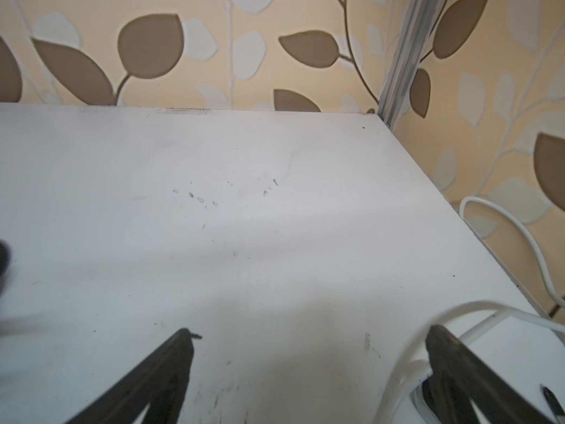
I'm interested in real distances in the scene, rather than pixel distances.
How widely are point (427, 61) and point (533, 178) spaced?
0.811 feet

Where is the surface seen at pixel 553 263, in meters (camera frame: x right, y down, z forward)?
(0.276, 0.049, 0.214)

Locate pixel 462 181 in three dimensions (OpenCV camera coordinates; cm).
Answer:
(24.9, -4.0, 30.3)

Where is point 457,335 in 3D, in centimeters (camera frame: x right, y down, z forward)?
(14.6, 9.6, 18.5)

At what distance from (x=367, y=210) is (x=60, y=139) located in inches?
16.63

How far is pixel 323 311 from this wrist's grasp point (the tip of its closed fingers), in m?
0.110

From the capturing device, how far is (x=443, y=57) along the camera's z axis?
335 millimetres

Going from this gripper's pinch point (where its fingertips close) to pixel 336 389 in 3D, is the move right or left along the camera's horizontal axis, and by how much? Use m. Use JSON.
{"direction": "right", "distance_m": 0.027}

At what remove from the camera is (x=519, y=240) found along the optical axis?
0.793 feet

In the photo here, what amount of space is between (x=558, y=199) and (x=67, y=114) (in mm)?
648

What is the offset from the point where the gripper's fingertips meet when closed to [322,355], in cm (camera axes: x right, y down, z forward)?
(2.0, 5.1, 8.1)

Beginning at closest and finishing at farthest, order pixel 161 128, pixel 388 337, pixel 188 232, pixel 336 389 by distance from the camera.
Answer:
1. pixel 336 389
2. pixel 388 337
3. pixel 188 232
4. pixel 161 128

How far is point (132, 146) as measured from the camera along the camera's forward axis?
35.2cm

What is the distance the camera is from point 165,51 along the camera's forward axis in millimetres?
400

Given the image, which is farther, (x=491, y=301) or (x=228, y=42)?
(x=228, y=42)

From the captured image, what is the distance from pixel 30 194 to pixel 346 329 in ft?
1.128

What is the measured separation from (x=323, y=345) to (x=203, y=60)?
0.443 metres

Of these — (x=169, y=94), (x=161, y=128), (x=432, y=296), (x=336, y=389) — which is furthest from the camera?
(x=169, y=94)

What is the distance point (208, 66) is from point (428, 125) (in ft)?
1.264

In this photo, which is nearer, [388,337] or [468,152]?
[388,337]

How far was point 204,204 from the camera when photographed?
11.03 inches

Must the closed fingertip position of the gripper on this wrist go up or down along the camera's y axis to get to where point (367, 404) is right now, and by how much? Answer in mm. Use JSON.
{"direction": "down", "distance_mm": 71}

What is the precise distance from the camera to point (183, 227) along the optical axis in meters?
0.256

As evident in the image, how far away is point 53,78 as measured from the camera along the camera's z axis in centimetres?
40.0

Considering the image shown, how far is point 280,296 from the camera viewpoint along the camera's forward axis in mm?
208

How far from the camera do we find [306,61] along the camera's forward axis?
43.9 cm

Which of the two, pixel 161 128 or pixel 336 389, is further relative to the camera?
pixel 161 128
